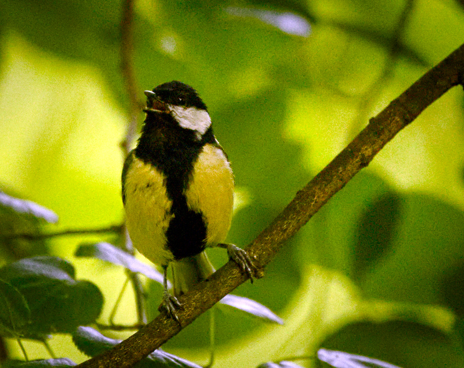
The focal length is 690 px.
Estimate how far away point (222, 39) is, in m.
0.385
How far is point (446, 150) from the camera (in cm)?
42.8
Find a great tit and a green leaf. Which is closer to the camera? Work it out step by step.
Great tit: pixel (179, 190), depth: about 31.2 cm
Green leaf: pixel (106, 344), depth: about 26.6 cm
Compare the depths: 26.6 < 31.2
Closer to the camera: green leaf
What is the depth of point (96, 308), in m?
0.290
